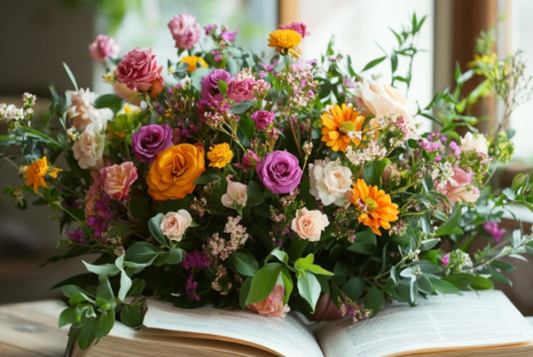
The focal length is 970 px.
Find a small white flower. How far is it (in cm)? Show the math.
Pixel: (330, 181)
Endpoints: (320, 160), (340, 205)
Apparent span = √((340 - 320)² + (205 - 160)²) = 49 px
Actual span ≈ 4.9 cm
Depth = focal length × actual span / apparent span = 970 × 4.9 / 49 = 97.0 cm
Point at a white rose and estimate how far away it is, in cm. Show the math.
Pixel: (383, 101)
Endpoints: (354, 88), (414, 120)
Apparent span = √((414 - 354)² + (120 - 88)²) = 68 px
Actual span ≈ 7.0 cm
Depth = focal length × actual span / apparent span = 970 × 7.0 / 68 = 99.9 cm
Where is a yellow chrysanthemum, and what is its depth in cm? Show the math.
Pixel: (373, 206)
Endpoints: (354, 184), (390, 228)
Apparent span = √((390 - 354)² + (228 - 184)²) = 57 px
Actual span ≈ 5.6 cm
Depth = focal length × actual span / apparent span = 970 × 5.6 / 57 = 95.3 cm
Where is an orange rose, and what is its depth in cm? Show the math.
Pixel: (175, 171)
Endpoints: (152, 197), (201, 146)
Apparent span = √((201 - 152)² + (197 - 146)²) = 71 px
Actual span ≈ 7.1 cm
Depth = focal length × actual span / apparent span = 970 × 7.1 / 71 = 97.0 cm
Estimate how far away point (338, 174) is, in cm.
96.4
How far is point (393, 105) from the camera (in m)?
0.99
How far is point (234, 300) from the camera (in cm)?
101.2
